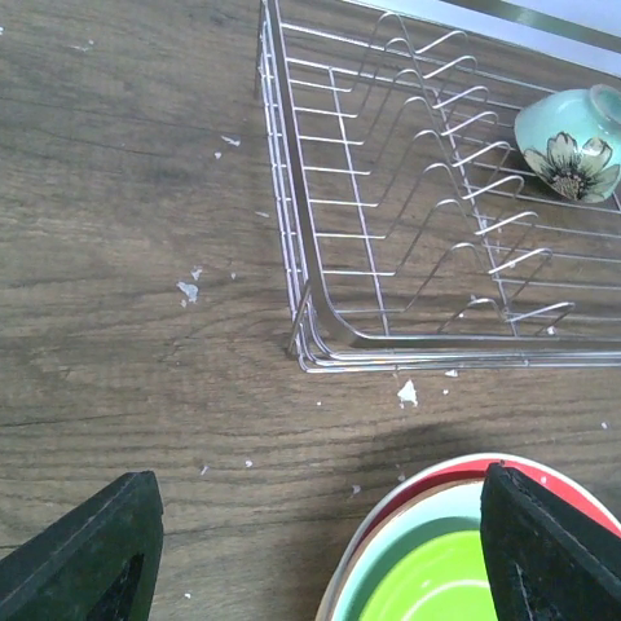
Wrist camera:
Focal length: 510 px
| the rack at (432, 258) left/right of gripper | Right. |
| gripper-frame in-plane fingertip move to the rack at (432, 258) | Right: 9.3 cm, down: 6.2 cm. |
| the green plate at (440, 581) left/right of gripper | Right. |
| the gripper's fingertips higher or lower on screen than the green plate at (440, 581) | Higher. |
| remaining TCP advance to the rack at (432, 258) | 32.8 cm. |
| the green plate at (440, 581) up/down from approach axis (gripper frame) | Down: 15.3 cm. |
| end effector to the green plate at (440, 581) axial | 9.9 cm. |
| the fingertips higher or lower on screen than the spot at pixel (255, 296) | Lower. |
